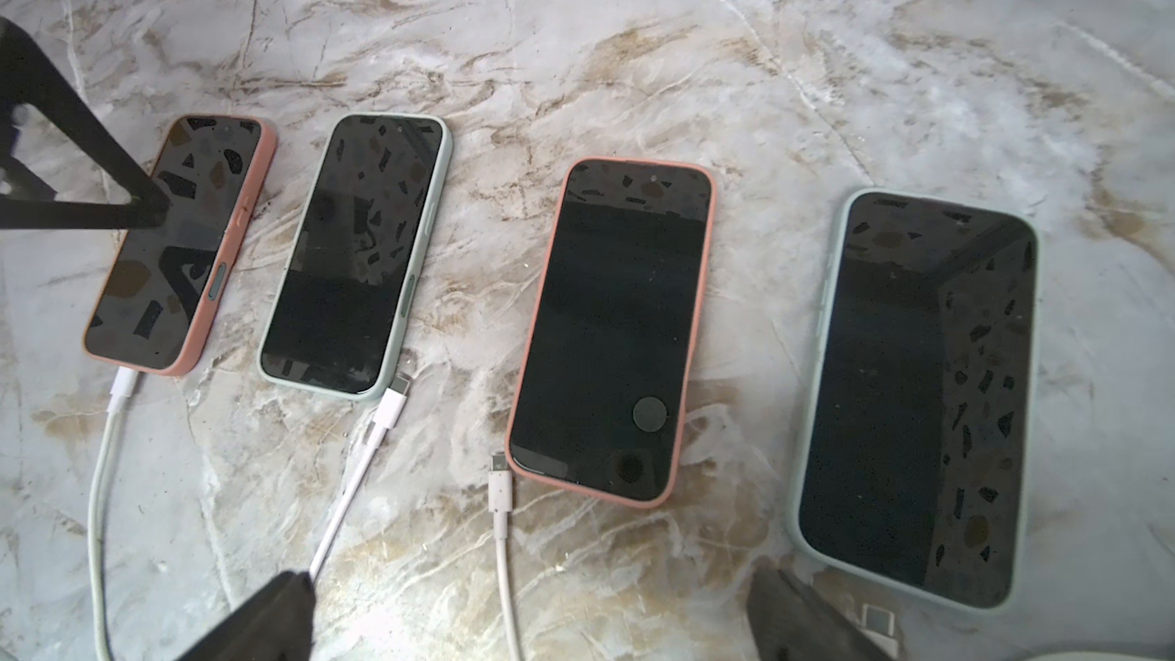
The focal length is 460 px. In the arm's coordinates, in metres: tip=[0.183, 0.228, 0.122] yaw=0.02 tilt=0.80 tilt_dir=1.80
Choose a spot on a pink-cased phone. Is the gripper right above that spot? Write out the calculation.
Pink-cased phone: pixel (558, 482)
Where the gripper would land: (592, 542)
Error right in the picture ≈ -0.014 m
Error up in the picture ≈ 0.022 m
Picture right, in the arm's axes = (cos(yaw), sin(yaw)) = (cos(0.02), sin(0.02)) = (1.000, 0.020)
Picture up, in the arm's axes = (-sin(yaw), cos(yaw)) = (-0.020, 1.000)
Move = error right × picture right + error up × picture up = -0.014 × (1.000, 0.020) + 0.022 × (-0.020, 1.000) = (-0.014, 0.022) m
New position = tip + move = (0.183, 0.228) + (-0.014, 0.022) = (0.169, 0.250) m
Distance to move = √((-0.014)² + 0.022²) = 0.026 m
Lined up (within 0.02 m)? 0.026 ≥ 0.02, so no
